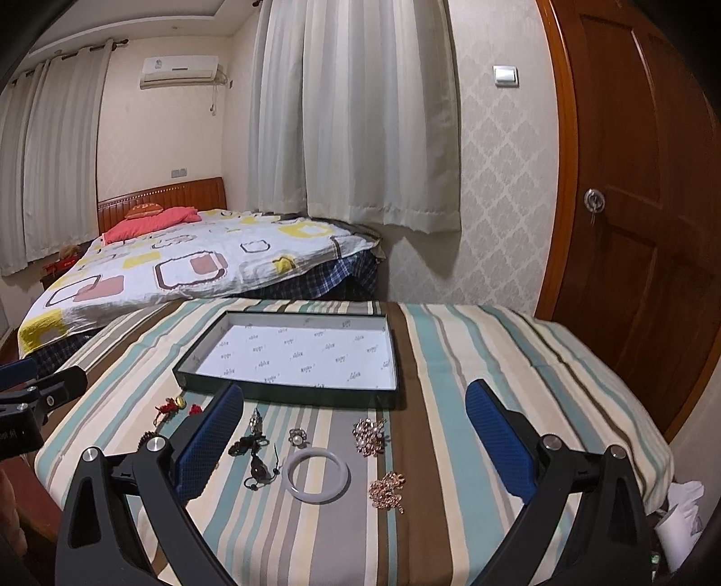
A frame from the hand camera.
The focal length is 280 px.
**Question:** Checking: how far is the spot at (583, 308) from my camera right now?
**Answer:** About 64.9 centimeters

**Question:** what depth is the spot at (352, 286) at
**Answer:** About 123.4 centimeters

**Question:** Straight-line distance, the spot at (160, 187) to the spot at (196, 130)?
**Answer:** About 70.8 centimeters

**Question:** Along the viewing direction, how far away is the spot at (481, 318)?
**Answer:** About 56.4 centimeters

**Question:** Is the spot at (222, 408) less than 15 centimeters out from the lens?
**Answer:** Yep

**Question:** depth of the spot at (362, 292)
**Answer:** About 128.1 centimeters

